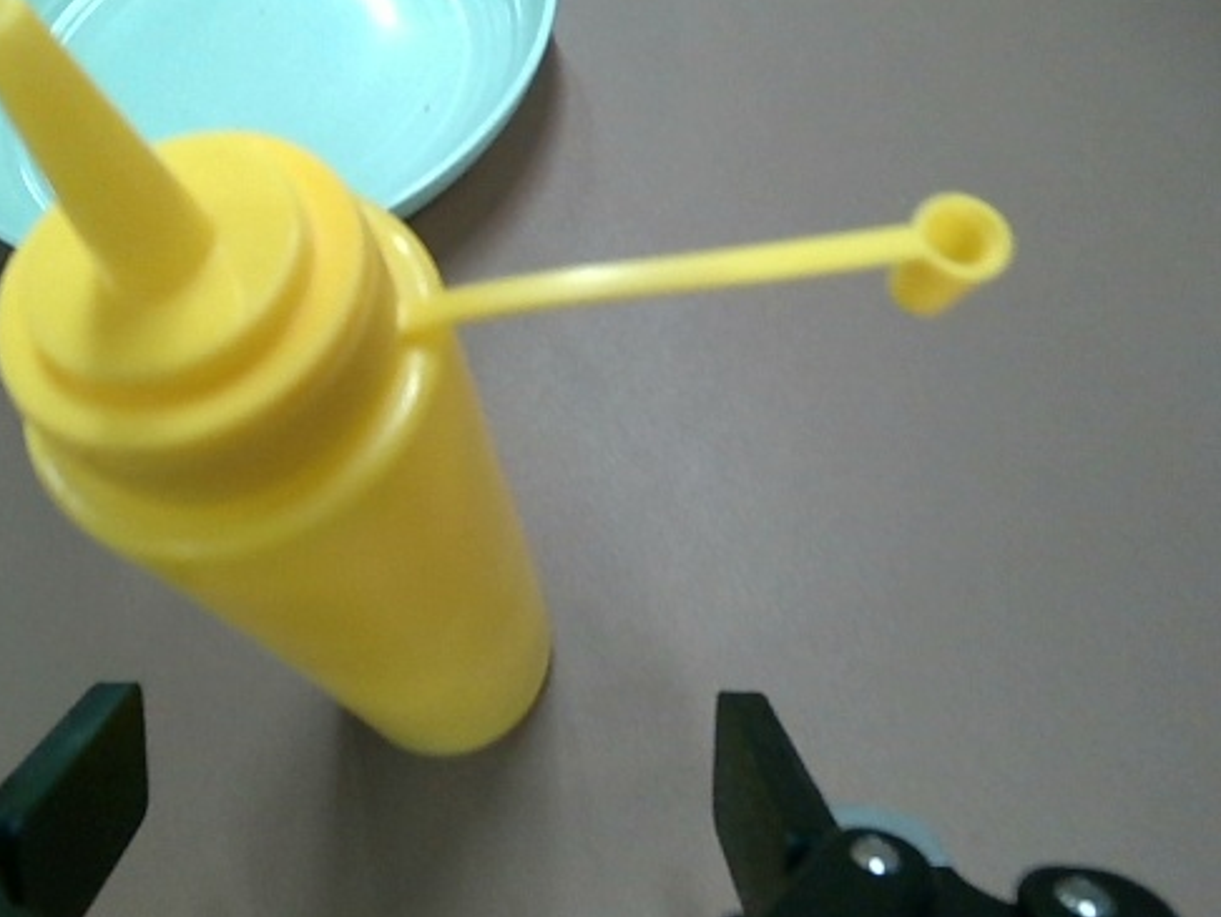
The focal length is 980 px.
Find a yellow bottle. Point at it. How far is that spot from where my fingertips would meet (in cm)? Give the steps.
Where the fingertips would meet: at (440, 712), depth ≈ 16.4 cm
Yellow bottle: at (237, 418), depth ≈ 8.5 cm
Forward = object depth - fingertip depth = 8.5 - 16.4 = -7.9 cm
Right of the fingertips ≈ -1.2 cm
Down from the fingertips ≈ -5.5 cm
Distance = √(forward² + right² + down²) = √((-7.9)² + (-1.2)² + (-5.5)²) = 9.7 cm
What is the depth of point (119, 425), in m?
0.085
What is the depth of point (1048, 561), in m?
0.216
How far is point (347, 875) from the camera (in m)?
0.201
